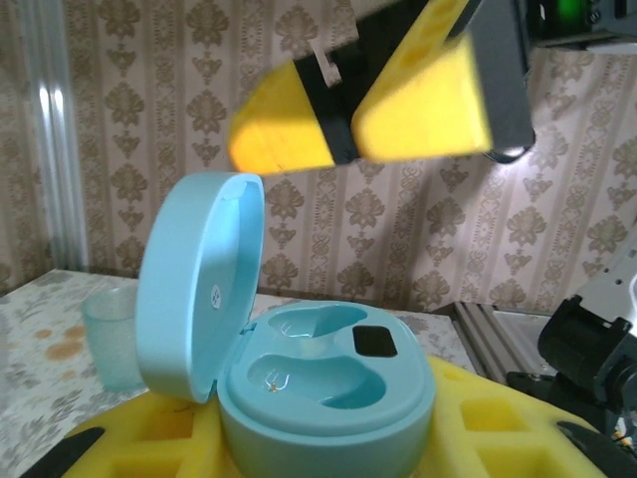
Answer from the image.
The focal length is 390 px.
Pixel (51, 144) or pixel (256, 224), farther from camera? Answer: Pixel (51, 144)
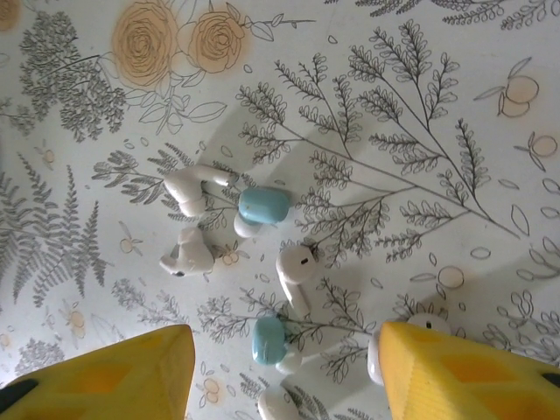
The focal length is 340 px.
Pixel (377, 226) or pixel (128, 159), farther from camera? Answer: Pixel (128, 159)
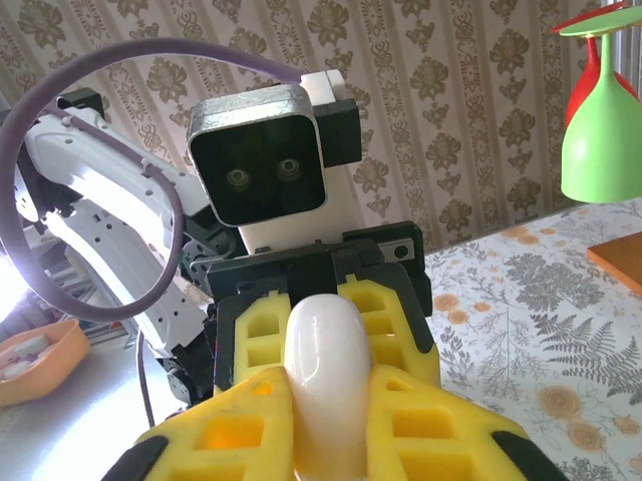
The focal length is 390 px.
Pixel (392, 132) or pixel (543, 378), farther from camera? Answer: Pixel (392, 132)
